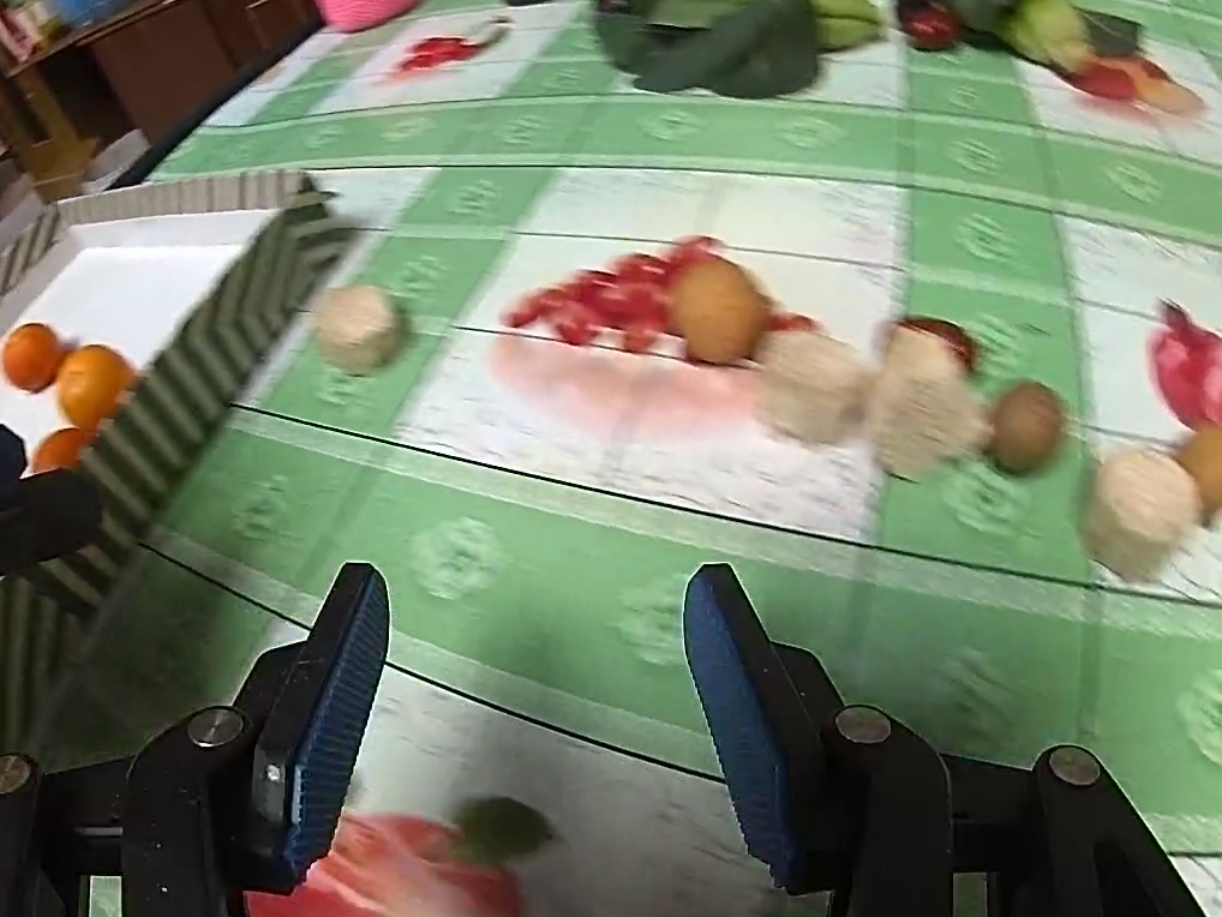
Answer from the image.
Shifting the oranges which way, right or left in the camera view, would widen the horizontal gap between it and the brown round fruit near (x=714, y=310)? left
If the oranges's image x-coordinate (increasing rightward) were mistakenly reported using the brown round fruit near (x=714, y=310)'s, would the value be too small or too large? too large
